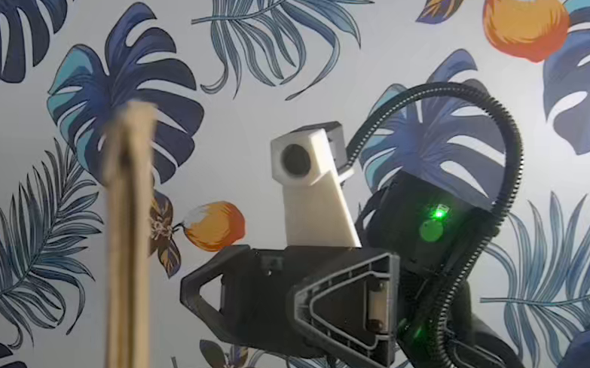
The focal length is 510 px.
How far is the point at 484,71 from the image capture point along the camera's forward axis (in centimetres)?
73.5

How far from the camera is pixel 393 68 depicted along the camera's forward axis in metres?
0.733

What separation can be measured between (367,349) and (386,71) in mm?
483

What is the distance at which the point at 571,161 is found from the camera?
0.744 metres

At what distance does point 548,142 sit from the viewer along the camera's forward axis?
2.437 ft

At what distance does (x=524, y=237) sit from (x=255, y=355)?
1.214 ft

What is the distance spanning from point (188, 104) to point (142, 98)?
0.071 metres

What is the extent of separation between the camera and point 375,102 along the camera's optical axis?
73.7cm

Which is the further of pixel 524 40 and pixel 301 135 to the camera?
pixel 524 40

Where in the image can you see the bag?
[125,342]

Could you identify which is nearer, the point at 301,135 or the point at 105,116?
the point at 301,135

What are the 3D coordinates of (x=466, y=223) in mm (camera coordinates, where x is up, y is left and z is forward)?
(-27, -108, 401)

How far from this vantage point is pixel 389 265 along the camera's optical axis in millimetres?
318

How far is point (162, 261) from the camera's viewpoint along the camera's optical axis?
0.752 metres

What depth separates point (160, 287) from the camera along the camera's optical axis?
75.6cm

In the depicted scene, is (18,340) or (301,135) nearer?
(301,135)

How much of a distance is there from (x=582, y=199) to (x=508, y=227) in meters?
0.080

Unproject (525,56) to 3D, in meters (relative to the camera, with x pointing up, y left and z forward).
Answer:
(0.138, -0.253, 0.734)
